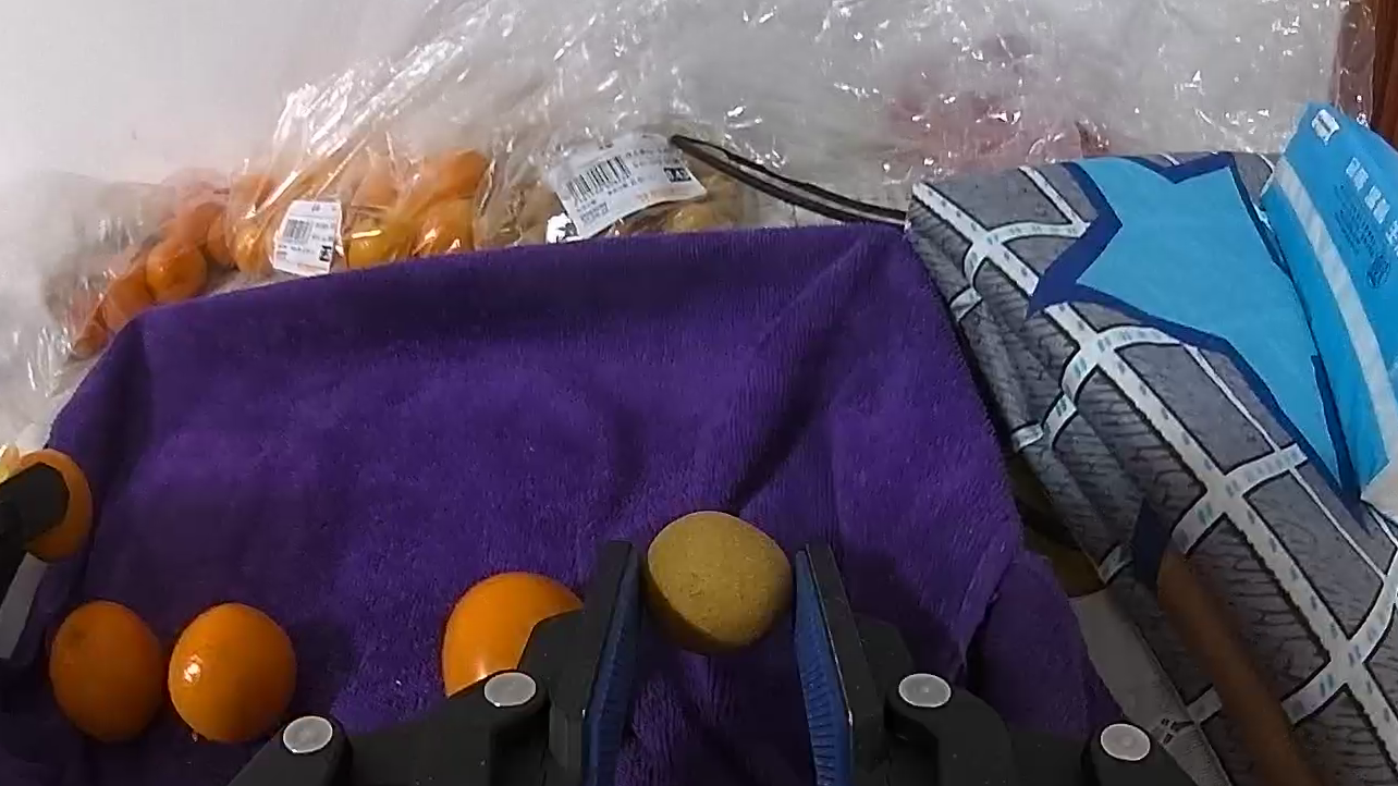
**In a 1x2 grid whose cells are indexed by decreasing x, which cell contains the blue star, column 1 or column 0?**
Column 0

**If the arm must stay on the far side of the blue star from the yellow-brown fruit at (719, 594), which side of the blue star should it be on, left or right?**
Right

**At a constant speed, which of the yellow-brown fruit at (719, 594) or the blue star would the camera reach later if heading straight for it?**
The blue star

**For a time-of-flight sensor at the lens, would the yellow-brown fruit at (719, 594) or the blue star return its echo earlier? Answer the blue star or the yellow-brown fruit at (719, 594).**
The yellow-brown fruit

